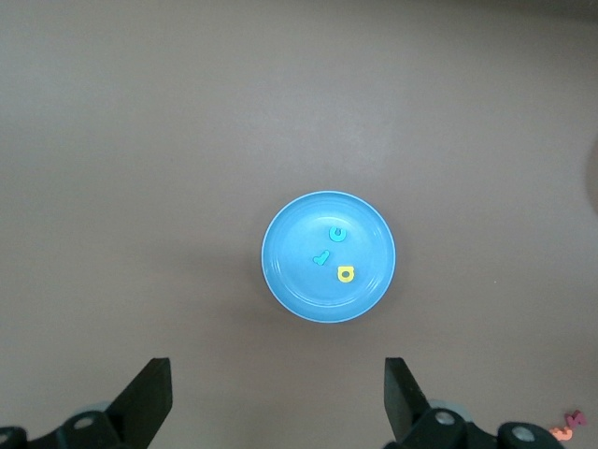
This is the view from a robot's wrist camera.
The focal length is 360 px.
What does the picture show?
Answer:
A blue plate holding three small colourful pieces sits on a plain greyish surface, with dark gripper fingers at the bottom and a couple of small pieces near the lower right corner.
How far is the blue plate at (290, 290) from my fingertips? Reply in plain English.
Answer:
From the end effector fingertips to the blue plate at (290, 290) it is 39.1 cm.
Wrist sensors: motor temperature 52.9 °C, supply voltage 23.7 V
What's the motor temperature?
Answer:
The motor temperature is 52.9 °C.
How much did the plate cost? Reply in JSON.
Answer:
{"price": null, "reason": "can't tell from the photo"}
